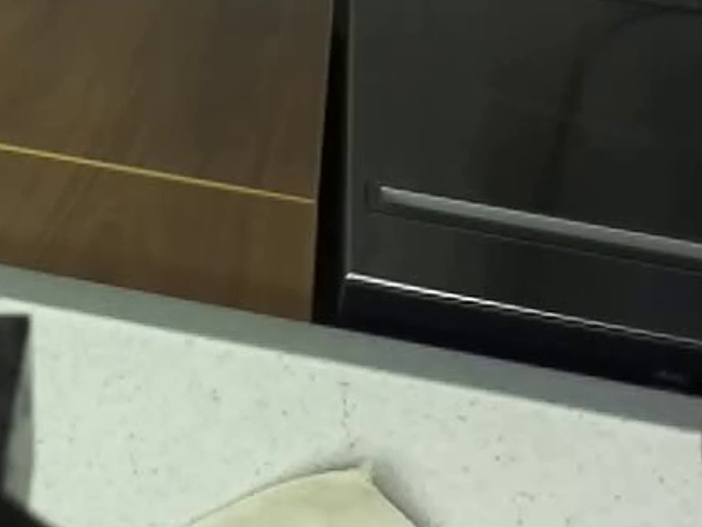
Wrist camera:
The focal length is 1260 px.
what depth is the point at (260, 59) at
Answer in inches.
35.0

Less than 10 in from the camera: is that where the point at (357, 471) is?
no

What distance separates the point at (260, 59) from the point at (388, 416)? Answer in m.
0.463

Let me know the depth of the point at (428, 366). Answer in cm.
48.2

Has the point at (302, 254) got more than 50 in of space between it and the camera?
no

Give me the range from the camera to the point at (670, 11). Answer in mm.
1187

